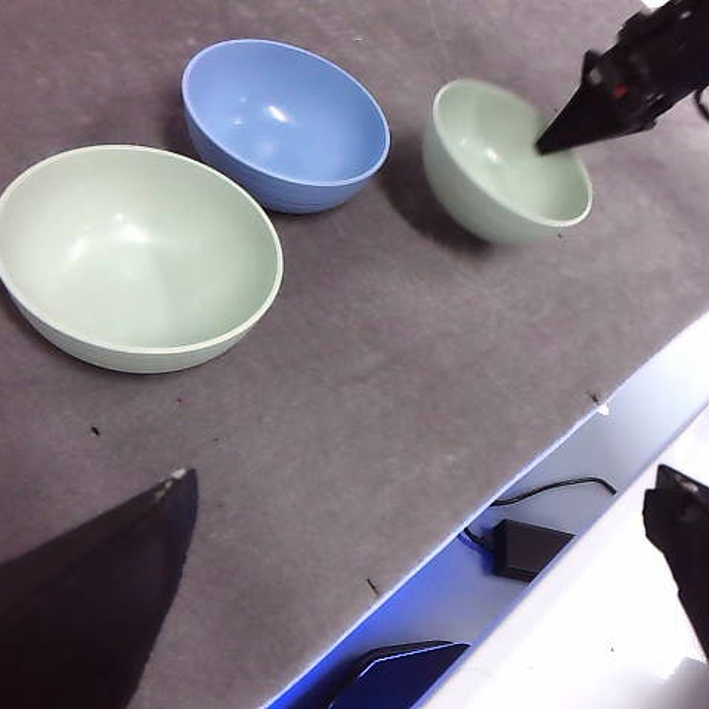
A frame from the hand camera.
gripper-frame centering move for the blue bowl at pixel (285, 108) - left: 10.5 cm, then up: 6.9 cm
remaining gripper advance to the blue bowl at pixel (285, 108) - 42.0 cm
